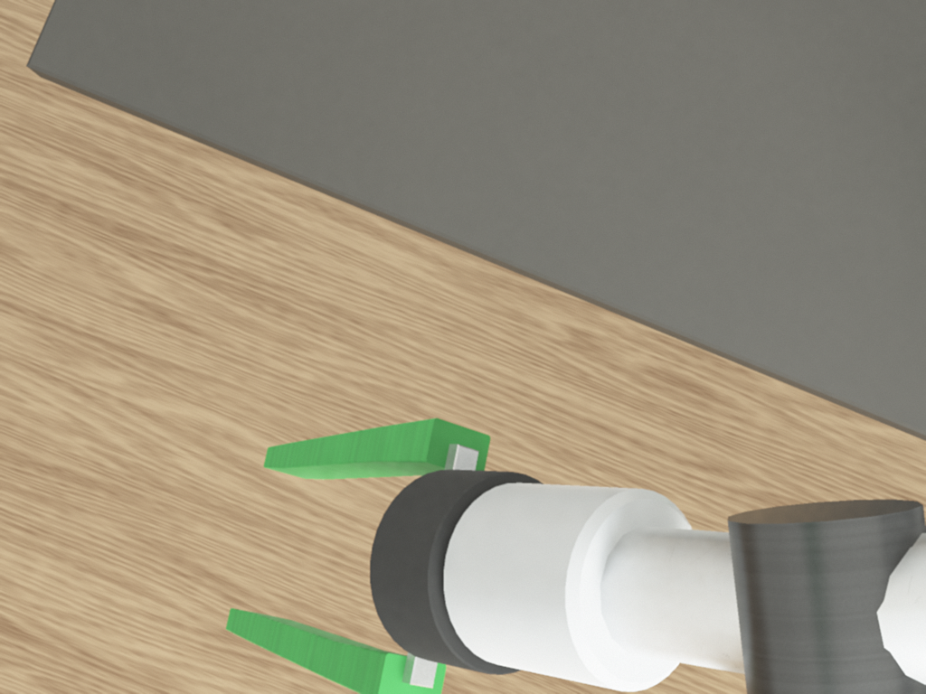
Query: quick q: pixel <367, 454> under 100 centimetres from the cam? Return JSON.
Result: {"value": true}
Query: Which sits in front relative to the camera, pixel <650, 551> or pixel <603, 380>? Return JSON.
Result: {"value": "pixel <650, 551>"}
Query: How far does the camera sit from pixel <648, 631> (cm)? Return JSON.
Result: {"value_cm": 38.2}
